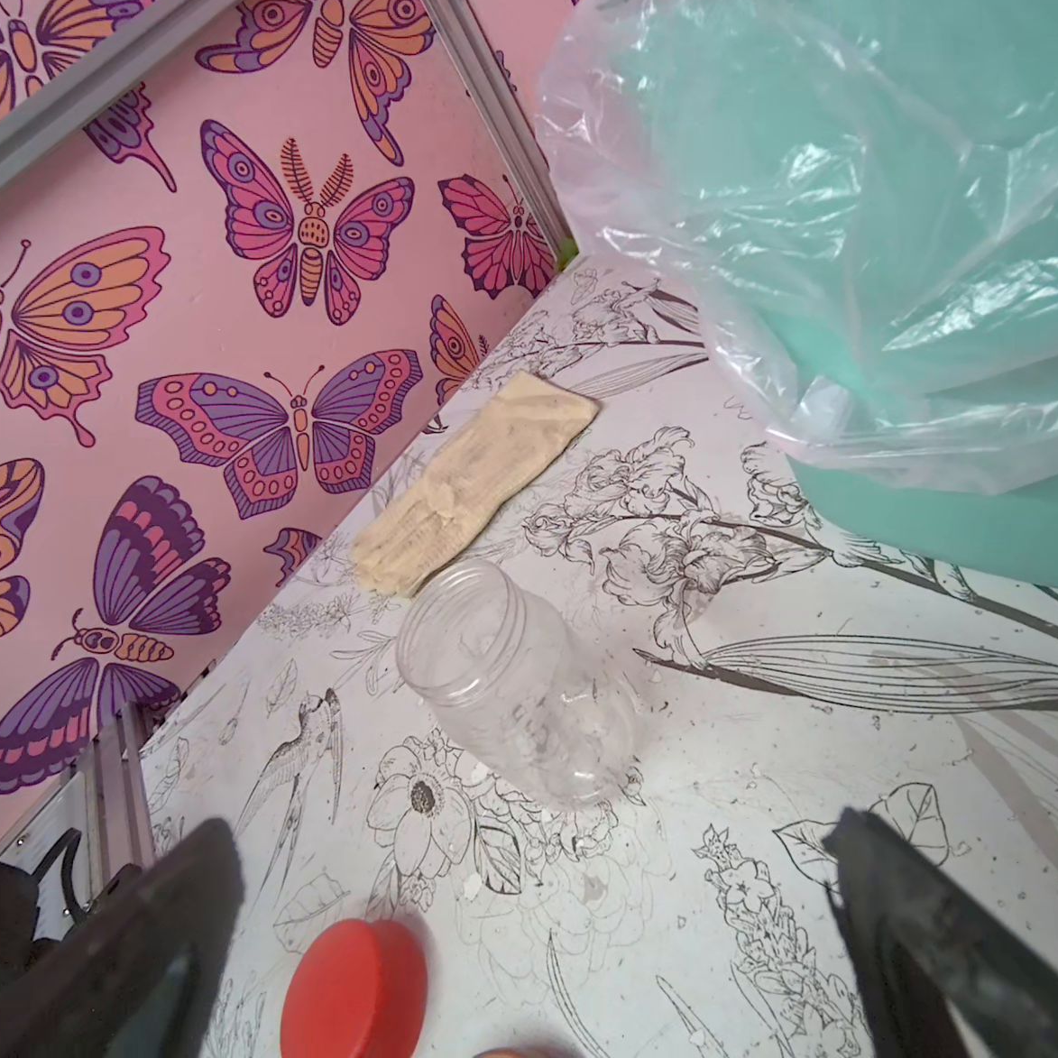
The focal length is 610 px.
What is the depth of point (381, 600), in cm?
52.8
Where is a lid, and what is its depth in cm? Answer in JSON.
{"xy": [360, 984], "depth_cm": 29.5}
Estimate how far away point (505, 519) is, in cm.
50.6
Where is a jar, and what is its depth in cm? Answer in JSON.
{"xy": [528, 699], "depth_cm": 25.9}
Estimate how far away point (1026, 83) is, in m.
0.124
